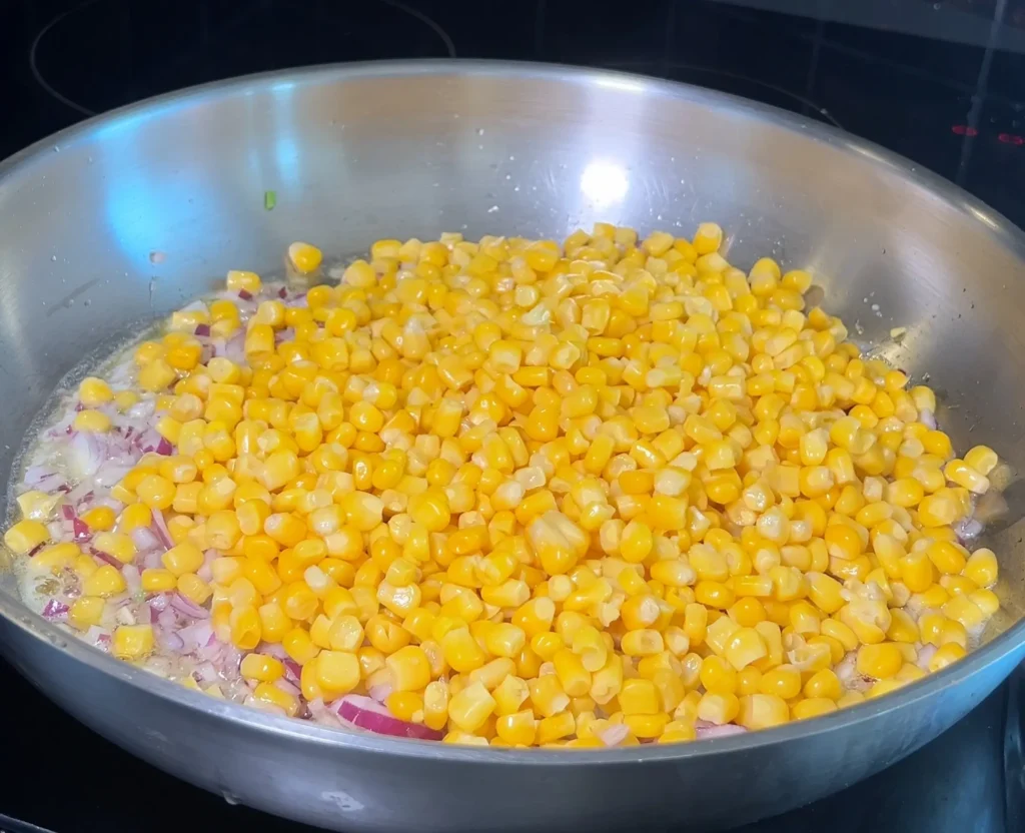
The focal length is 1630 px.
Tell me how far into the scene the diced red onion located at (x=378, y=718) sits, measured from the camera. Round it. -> approximately 0.36 meters
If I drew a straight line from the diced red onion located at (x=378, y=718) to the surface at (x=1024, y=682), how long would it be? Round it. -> approximately 0.15 meters
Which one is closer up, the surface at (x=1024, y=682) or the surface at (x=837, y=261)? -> the surface at (x=1024, y=682)
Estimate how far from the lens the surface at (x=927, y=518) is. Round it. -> approximately 0.42 meters
